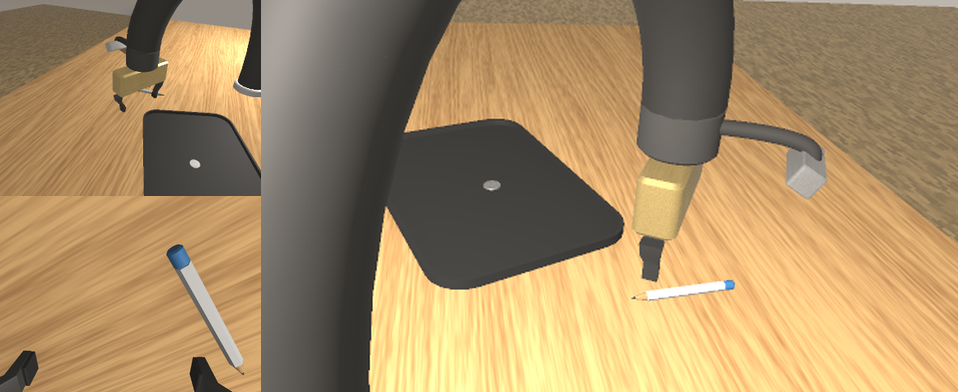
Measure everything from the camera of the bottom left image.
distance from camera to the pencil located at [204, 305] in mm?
about 120 mm

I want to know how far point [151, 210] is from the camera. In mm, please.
about 106 mm

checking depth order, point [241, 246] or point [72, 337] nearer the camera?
point [241, 246]

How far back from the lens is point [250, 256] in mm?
about 117 mm

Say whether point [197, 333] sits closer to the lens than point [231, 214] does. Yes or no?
no

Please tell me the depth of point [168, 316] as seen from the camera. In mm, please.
about 133 mm

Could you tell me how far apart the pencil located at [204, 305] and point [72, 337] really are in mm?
about 80 mm

